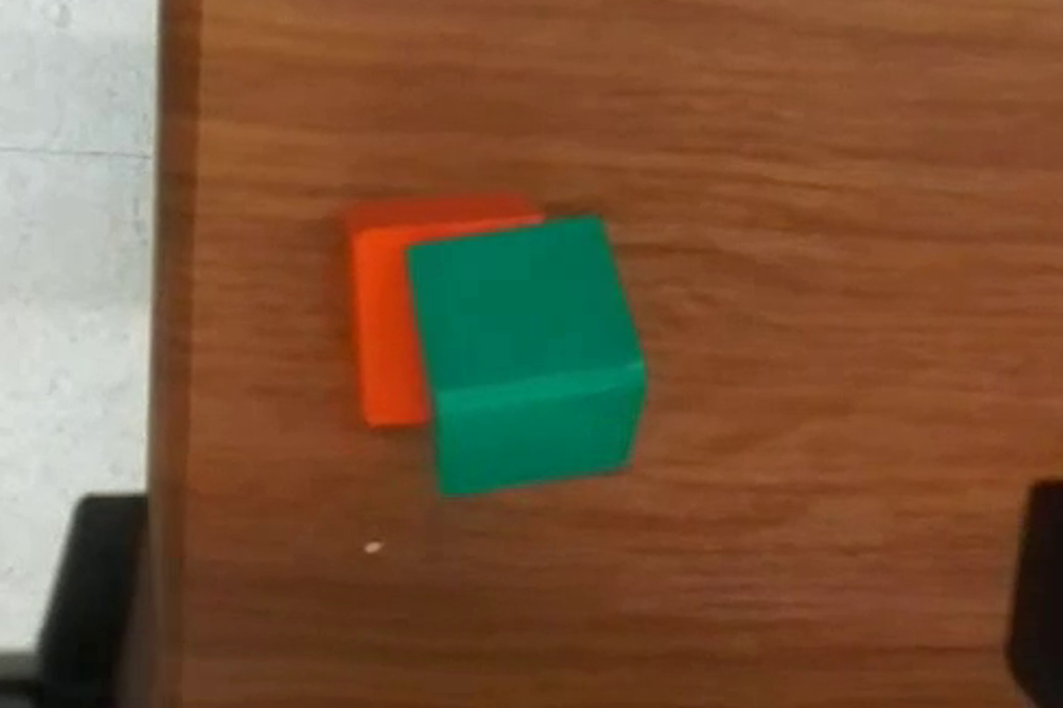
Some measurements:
Q1. what is distance of the green block located at (529, 342) to the camera
A1. 22.6 centimeters

Q2. I'm about to grab the green block located at (529, 342). How wide is it?
A2. 3.0 centimeters

